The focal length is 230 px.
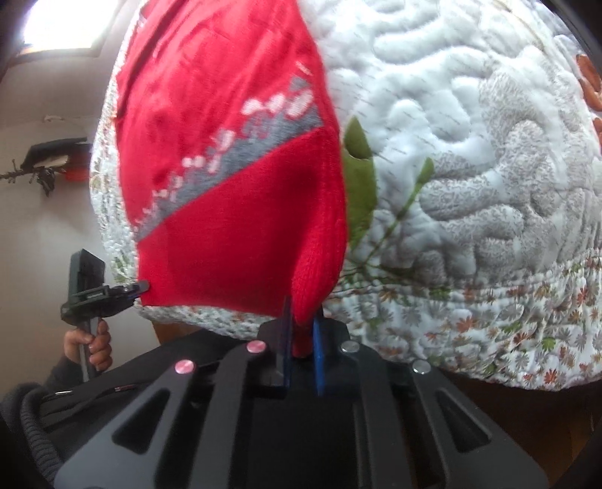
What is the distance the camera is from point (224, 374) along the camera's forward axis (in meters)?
0.06

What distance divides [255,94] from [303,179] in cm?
5.4

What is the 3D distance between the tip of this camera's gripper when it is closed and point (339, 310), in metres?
0.04

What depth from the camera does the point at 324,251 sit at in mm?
100

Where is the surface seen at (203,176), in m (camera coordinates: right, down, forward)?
(-0.067, -0.047, 0.141)

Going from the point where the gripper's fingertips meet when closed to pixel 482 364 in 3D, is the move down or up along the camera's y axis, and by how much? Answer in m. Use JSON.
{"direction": "down", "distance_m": 0.048}

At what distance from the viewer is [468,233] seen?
77 mm

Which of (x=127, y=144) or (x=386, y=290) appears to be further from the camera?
(x=127, y=144)

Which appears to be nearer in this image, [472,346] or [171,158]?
[472,346]

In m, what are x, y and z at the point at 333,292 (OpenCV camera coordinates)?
(0.021, 0.030, 0.150)

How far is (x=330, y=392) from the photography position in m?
0.07

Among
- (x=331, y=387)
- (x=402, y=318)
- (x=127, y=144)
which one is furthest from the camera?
(x=127, y=144)

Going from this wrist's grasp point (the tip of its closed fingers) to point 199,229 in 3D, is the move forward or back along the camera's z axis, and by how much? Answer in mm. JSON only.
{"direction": "forward", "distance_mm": 36}

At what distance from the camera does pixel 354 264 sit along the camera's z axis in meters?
0.12

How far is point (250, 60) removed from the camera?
94 millimetres

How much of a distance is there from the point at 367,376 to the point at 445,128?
9.0cm

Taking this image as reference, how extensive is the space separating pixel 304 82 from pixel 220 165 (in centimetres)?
7.2

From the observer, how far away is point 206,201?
0.482 ft

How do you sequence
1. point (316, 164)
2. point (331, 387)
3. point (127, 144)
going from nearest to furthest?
point (331, 387) → point (316, 164) → point (127, 144)

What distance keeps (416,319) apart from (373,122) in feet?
0.35

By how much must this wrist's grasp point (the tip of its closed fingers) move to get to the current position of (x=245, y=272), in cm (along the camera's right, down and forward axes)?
(-4.0, -1.9, 2.4)

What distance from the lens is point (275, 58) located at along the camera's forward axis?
8.4 centimetres

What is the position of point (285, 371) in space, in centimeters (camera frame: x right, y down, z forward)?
(-0.6, 4.3, 7.1)

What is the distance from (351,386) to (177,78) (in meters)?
0.24

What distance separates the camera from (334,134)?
0.277 feet

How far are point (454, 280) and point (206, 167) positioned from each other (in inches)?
6.20
